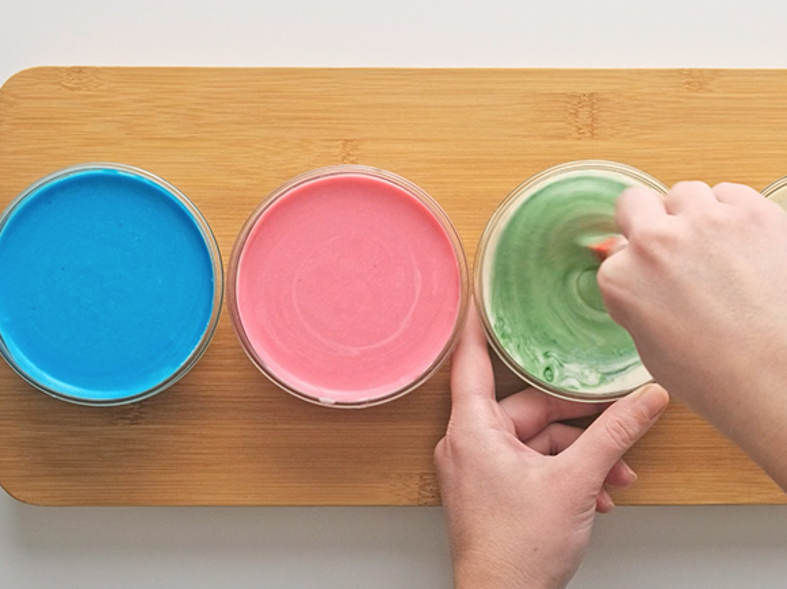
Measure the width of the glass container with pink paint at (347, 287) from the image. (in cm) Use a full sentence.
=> The real-world width of the glass container with pink paint at (347, 287) is close to 11.5 centimetres.
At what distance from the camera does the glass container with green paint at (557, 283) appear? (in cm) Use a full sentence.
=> The image puts the glass container with green paint at (557, 283) at a depth of 59.9 centimetres.
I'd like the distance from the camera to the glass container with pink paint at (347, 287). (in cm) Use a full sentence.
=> From the viewpoint of this photo, the glass container with pink paint at (347, 287) is 60.5 centimetres away.
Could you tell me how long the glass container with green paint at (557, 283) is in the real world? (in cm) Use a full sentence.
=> The longest measurement of the glass container with green paint at (557, 283) is around 10.9 centimetres.
